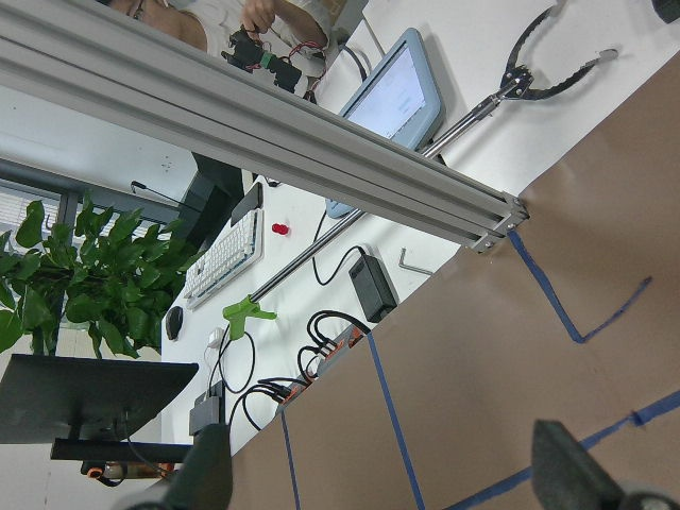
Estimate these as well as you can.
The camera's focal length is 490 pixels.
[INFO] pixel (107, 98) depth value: 30.7 cm.
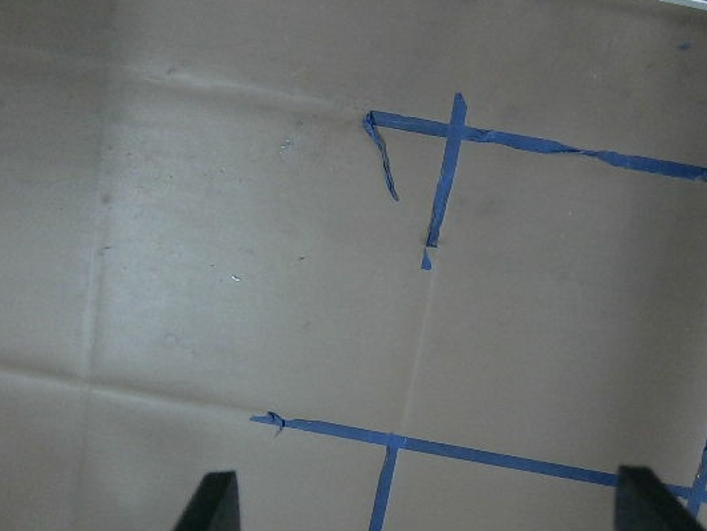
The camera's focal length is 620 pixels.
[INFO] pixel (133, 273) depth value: 47.2 cm.
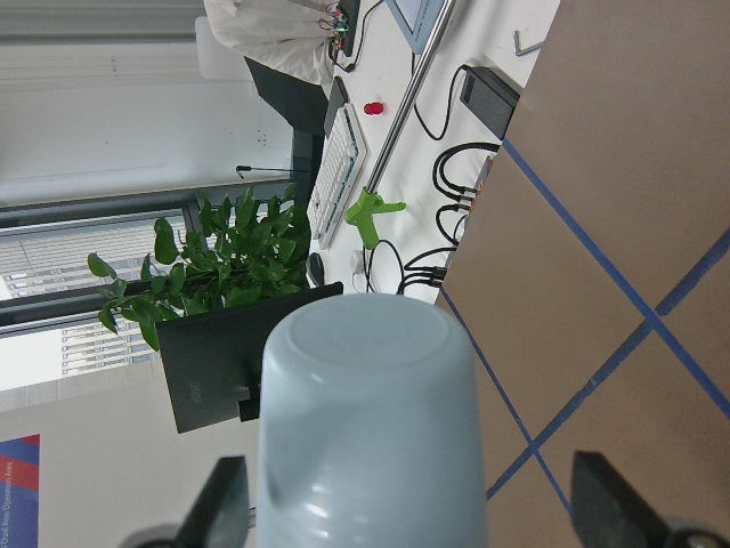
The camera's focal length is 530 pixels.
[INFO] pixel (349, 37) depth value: 104.3 cm.
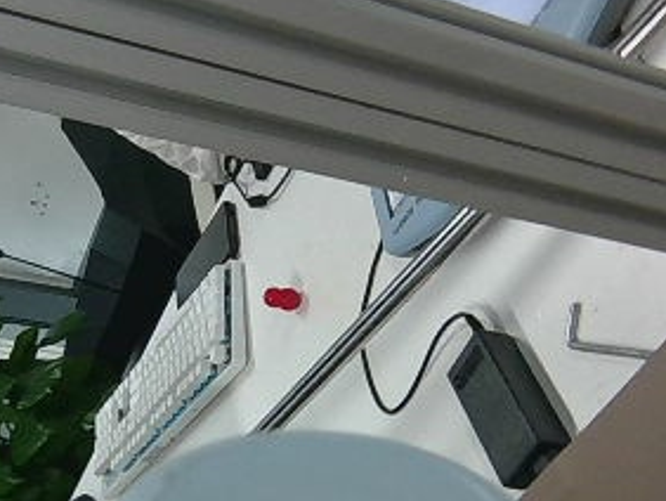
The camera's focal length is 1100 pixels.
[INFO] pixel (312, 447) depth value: 14.5 cm.
